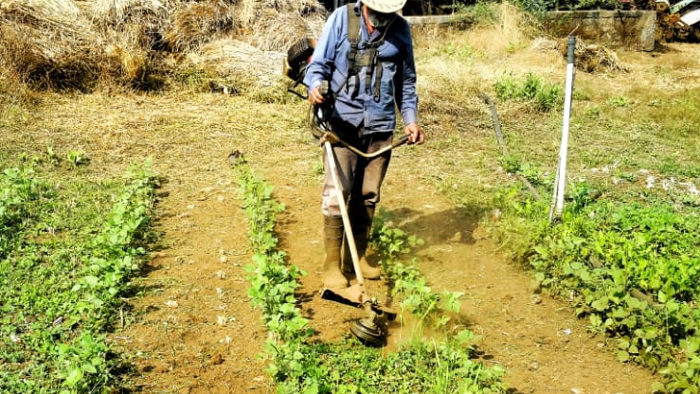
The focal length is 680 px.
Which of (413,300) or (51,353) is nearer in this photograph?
(51,353)

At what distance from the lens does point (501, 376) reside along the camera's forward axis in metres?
3.96

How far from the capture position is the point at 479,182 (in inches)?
295

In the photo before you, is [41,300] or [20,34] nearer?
[41,300]

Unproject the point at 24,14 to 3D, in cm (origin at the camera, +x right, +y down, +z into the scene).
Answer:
(-500, -282, 1000)

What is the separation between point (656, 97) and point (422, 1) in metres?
7.58

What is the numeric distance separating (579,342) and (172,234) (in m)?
3.29

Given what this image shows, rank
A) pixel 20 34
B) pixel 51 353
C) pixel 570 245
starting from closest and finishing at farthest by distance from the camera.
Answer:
pixel 51 353, pixel 570 245, pixel 20 34

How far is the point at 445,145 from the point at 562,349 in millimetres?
4651

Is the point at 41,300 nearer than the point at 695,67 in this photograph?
Yes

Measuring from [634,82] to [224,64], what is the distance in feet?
25.0

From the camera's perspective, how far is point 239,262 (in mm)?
5339

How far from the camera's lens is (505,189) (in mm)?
6919

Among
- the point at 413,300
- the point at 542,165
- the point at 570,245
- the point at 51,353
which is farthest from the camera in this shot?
the point at 542,165

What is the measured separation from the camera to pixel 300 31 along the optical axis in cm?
1236

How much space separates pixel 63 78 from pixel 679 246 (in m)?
8.48

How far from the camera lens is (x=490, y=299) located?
509 cm

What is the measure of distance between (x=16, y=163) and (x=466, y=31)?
11.0m

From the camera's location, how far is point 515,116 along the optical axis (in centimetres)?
1048

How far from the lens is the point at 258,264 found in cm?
453

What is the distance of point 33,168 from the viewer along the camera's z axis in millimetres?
7020

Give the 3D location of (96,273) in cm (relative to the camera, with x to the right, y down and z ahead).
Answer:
(-180, 54, 459)

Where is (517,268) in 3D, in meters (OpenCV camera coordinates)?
(1.30, 0.57, 5.59)
